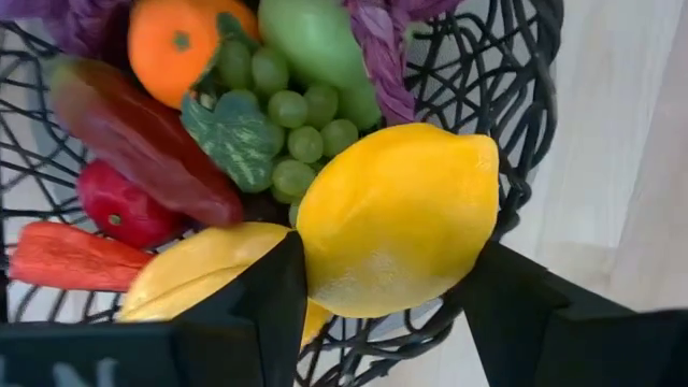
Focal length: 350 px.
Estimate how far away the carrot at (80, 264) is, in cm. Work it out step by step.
Physical span ≈ 3.2 cm
Edges: (77, 288), (86, 232)
Span in pixels = √((86 - 77)² + (288 - 232)²) = 57 px
Depth = focal length × physical span / span in pixels = 350 × 3.2 / 57 = 19.6 cm
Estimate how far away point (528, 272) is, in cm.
7.4
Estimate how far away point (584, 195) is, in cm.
21.6
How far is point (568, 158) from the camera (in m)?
0.215
